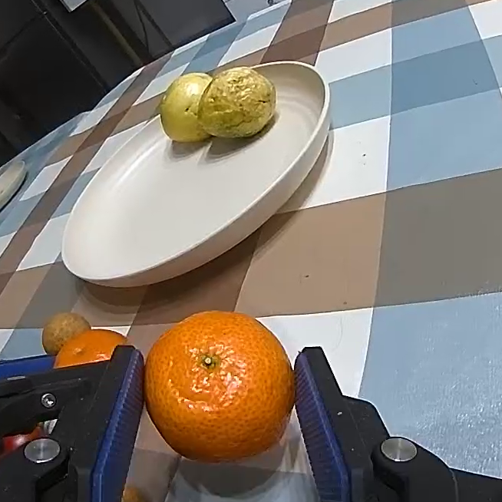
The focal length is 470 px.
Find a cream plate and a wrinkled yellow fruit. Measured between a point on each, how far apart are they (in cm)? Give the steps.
Cream plate: at (163, 209), depth ≈ 31.8 cm
Wrinkled yellow fruit: at (240, 97), depth ≈ 28.7 cm
Gap in the image plane ≈ 8.5 cm
Depth gap = 31.8 − 28.7 = 3.1 cm
Distance = √(gap in the image plane² + depth gap²) = √(8.5² + 3.1²) = 9.0 cm
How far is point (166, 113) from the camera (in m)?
0.339
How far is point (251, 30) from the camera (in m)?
0.535
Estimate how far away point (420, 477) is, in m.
0.067
